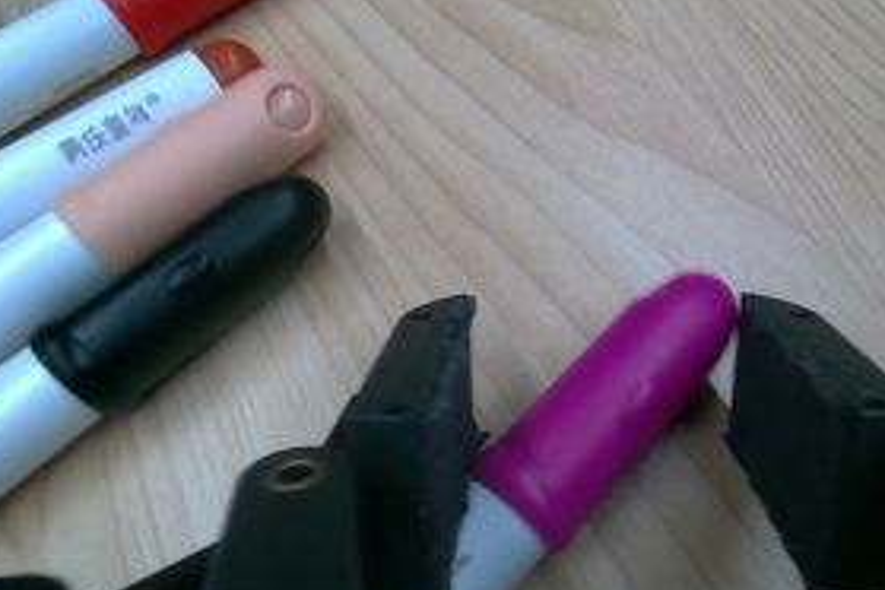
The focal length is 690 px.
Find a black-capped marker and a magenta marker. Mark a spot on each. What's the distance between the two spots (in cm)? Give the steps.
Black-capped marker: at (103, 356), depth ≈ 9.9 cm
Magenta marker: at (547, 474), depth ≈ 9.0 cm
Gap across the image ≈ 6.6 cm
Depth gap = 9.9 - 9.0 = 0.9 cm
Straight-line distance = √(gap across the image² + depth gap²) = √(6.6² + 0.9²) = 6.7 cm
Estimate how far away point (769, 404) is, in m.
0.082
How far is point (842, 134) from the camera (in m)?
0.136
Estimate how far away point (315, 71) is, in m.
0.142
